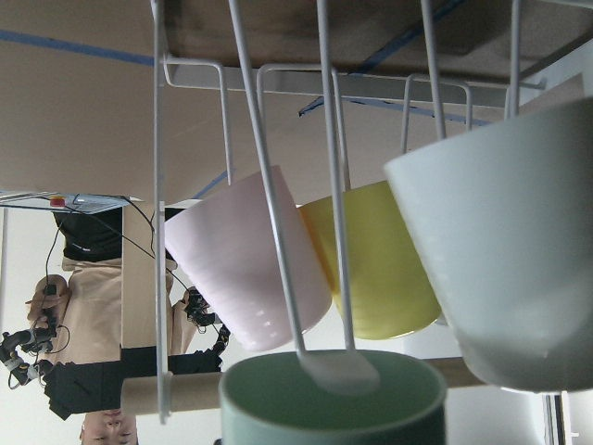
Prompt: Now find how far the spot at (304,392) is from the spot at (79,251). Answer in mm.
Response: Approximately 1588 millimeters

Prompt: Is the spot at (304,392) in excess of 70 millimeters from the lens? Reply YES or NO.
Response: YES

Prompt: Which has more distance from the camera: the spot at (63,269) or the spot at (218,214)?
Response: The spot at (63,269)

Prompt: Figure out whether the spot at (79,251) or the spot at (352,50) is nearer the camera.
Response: The spot at (352,50)

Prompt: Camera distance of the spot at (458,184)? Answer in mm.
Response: Approximately 129 millimeters

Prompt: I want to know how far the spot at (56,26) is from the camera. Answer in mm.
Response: Approximately 210 millimeters

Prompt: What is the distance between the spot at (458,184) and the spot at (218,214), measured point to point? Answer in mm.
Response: Approximately 113 millimeters

